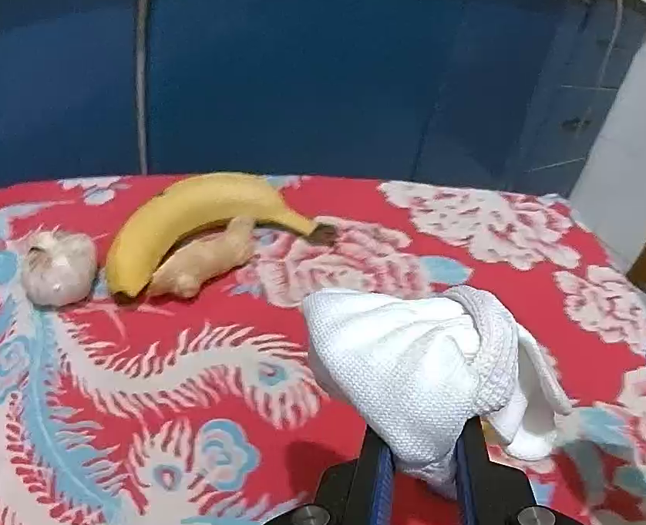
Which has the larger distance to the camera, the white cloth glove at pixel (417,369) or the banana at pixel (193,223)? banana
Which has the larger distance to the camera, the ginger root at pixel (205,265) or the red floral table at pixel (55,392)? ginger root
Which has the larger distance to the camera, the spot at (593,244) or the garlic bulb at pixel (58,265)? spot at (593,244)
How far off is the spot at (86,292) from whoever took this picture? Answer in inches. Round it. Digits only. 11
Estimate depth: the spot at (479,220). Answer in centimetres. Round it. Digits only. 40
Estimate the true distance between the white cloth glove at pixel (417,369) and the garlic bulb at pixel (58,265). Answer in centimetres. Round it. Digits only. 24
